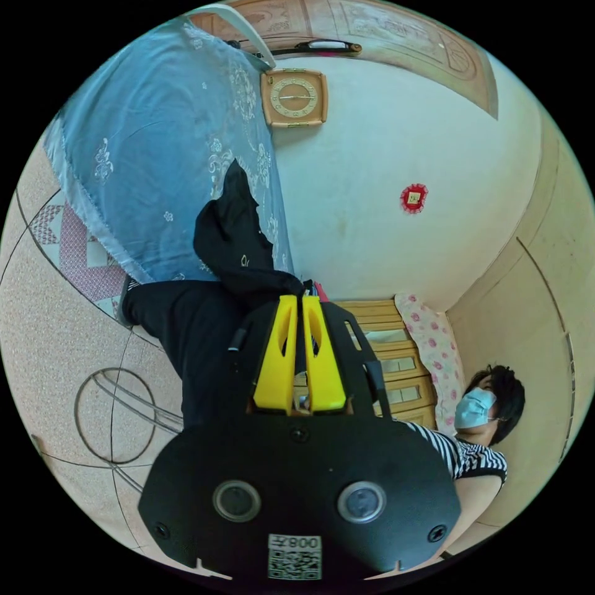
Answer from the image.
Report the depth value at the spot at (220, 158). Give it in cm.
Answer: 46.3 cm.
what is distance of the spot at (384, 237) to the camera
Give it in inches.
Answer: 81.2 in.
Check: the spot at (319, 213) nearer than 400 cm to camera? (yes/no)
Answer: Yes.
